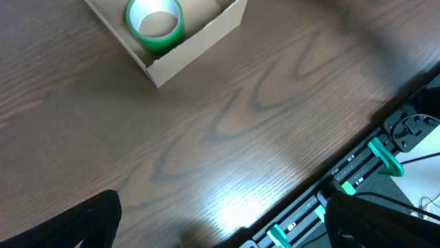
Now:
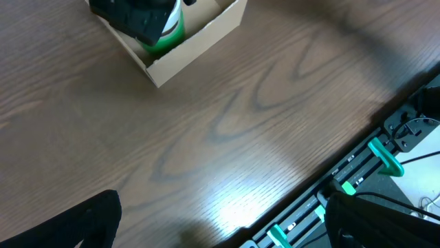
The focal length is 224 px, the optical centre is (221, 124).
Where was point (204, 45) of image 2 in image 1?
[204, 44]
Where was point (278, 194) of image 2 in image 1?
[278, 194]
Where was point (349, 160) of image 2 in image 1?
[349, 160]
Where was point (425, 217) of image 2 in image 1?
[425, 217]
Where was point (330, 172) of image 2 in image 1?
[330, 172]
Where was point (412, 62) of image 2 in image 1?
[413, 62]
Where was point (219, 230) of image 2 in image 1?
[219, 230]
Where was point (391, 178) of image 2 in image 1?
[391, 178]
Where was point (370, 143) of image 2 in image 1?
[370, 143]
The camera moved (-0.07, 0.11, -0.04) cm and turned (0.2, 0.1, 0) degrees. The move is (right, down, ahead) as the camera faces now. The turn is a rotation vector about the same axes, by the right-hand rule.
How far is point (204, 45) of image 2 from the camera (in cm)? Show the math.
Match in image 1: (204, 44)
Lens distortion: small
With the camera's turn undone = (204, 44) rotated by (-0.2, -0.1, 0) degrees = (204, 45)
Disparity in x = 204 − 204 = 0 px, too small to triangulate
Depth by eye ≈ 37.3 cm
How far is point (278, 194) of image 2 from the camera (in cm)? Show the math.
Match in image 1: (278, 194)
Lens distortion: small
With the camera's turn undone = (278, 194) rotated by (-0.2, -0.1, 0) degrees = (278, 195)
Disparity in y = 195 − 194 = 1 px, too small to triangulate
Depth by eye ≈ 38.7 cm
